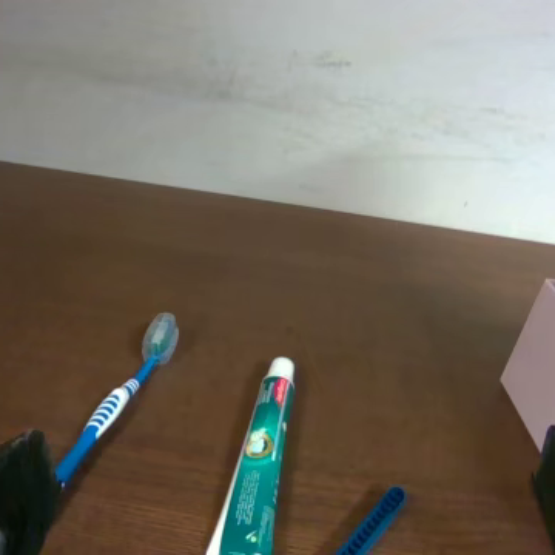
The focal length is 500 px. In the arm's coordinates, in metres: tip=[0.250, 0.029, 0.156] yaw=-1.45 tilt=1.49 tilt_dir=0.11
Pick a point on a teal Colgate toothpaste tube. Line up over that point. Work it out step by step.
Teal Colgate toothpaste tube: pixel (245, 524)
Where the gripper would land: below the picture
Error right in the picture ≈ -0.007 m
Error up in the picture ≈ 0.083 m
Picture right, in the arm's axes = (cos(yaw), sin(yaw)) = (cos(-1.45), sin(-1.45)) = (0.121, -0.993)
Picture up, in the arm's axes = (-sin(yaw), cos(yaw)) = (0.993, 0.121)
Move = error right × picture right + error up × picture up = -0.007 × (0.121, -0.993) + 0.083 × (0.993, 0.121) = (0.082, 0.017) m
Goal = tip + move = (0.250, 0.029) + (0.082, 0.017) = (0.332, 0.046) m
Distance to move = √(0.082² + 0.017²) = 0.084 m
Lined up to begin with (within 0.02 m)? 0.084 ≥ 0.02, so no
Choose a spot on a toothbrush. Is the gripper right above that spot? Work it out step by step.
Toothbrush: pixel (161, 339)
Where the gripper would land: below the picture
Error right in the picture ≈ -0.079 m
Error up in the picture ≈ 0.212 m
Picture right, in the arm's axes = (cos(yaw), sin(yaw)) = (cos(-1.45), sin(-1.45)) = (0.121, -0.993)
Picture up, in the arm's axes = (-sin(yaw), cos(yaw)) = (0.993, 0.121)
Move = error right × picture right + error up × picture up = -0.079 × (0.121, -0.993) + 0.212 × (0.993, 0.121) = (0.201, 0.104) m
Goal = tip + move = (0.250, 0.029) + (0.201, 0.104) = (0.451, 0.133) m
Distance to move = √(0.201² + 0.104²) = 0.226 m
Lined up (within 0.02 m)? 0.226 ≥ 0.02, so no
